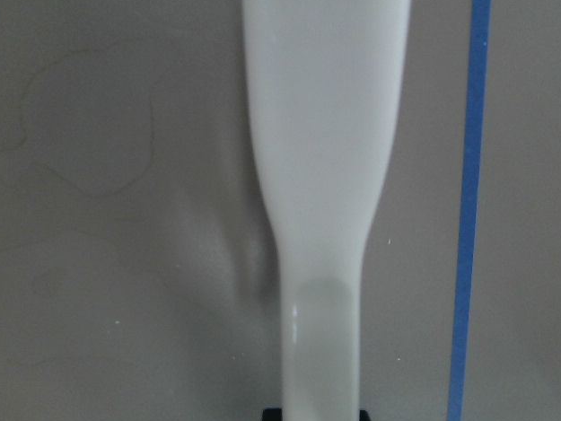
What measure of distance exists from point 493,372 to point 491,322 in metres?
0.039

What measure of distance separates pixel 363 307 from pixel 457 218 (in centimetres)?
7.5

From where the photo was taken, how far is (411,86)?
0.215 metres

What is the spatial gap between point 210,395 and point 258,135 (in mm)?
175

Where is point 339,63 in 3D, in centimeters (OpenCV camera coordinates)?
(2.2, -5.4, 15.1)

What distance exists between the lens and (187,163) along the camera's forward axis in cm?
21.2

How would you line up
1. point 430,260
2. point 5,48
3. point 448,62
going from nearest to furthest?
point 5,48, point 448,62, point 430,260

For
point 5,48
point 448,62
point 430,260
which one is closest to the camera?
point 5,48

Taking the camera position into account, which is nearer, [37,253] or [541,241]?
[37,253]

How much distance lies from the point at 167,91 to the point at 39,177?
0.077m

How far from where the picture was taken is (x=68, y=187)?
20.7 centimetres

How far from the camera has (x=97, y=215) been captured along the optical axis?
214 millimetres

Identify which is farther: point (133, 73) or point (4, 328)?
point (4, 328)

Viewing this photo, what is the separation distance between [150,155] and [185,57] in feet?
0.166

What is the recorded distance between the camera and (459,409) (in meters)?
0.283

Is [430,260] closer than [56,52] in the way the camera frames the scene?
No

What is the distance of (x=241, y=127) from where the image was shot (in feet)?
0.688

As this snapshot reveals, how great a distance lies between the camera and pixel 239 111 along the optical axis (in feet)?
0.680

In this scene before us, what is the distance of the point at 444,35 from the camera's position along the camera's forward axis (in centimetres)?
20.9

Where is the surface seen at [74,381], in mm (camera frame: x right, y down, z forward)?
(-119, 99, 240)

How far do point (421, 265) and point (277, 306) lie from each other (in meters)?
0.088

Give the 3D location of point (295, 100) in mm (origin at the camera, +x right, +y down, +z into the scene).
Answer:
(6, -40, 152)

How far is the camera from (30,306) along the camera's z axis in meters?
0.223
